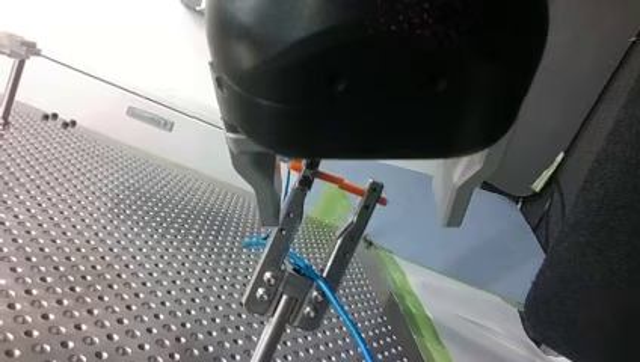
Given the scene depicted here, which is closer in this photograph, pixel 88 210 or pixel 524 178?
pixel 88 210

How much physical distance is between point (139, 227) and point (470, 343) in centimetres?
41.0

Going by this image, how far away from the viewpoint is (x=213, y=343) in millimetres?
330

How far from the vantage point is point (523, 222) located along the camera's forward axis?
3.987ft

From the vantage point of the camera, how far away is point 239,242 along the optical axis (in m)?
0.549

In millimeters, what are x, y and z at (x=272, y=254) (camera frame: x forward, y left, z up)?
(170, 20, -22)

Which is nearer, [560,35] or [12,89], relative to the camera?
[12,89]

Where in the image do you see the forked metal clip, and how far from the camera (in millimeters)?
(341,249), 175 millimeters

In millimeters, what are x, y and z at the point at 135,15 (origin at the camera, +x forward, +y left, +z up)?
(1065, 439, 415)

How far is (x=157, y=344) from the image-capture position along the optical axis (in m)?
0.305

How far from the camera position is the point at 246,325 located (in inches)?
14.68

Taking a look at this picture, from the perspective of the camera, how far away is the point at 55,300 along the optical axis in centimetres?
30.1

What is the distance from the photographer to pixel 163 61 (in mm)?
1076

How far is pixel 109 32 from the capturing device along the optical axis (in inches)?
42.38

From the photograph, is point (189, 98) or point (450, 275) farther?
point (189, 98)

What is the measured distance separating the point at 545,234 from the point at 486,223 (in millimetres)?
168

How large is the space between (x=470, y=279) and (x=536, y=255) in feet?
0.859

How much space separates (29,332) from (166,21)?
3.109ft

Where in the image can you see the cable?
(332,297)
